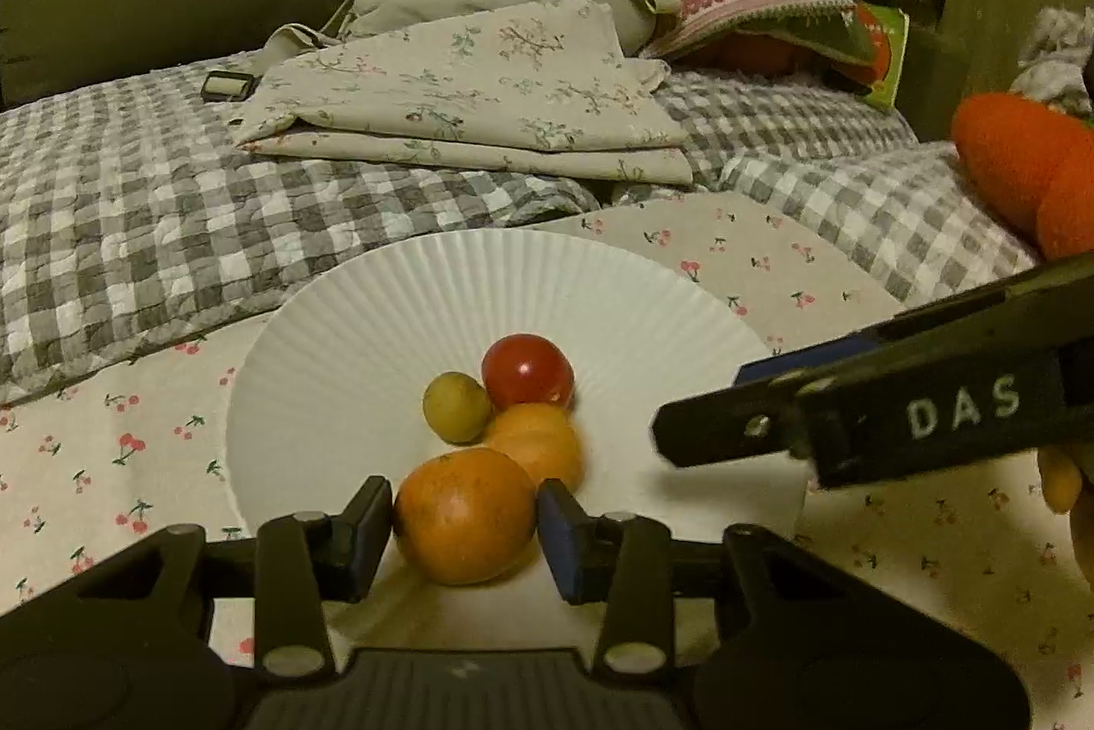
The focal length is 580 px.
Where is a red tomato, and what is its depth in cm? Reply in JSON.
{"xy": [525, 369], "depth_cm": 21.7}
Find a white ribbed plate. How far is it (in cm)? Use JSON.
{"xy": [330, 383], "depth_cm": 22.2}
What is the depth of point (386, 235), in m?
0.301
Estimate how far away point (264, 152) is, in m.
0.309
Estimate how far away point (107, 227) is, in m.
0.267
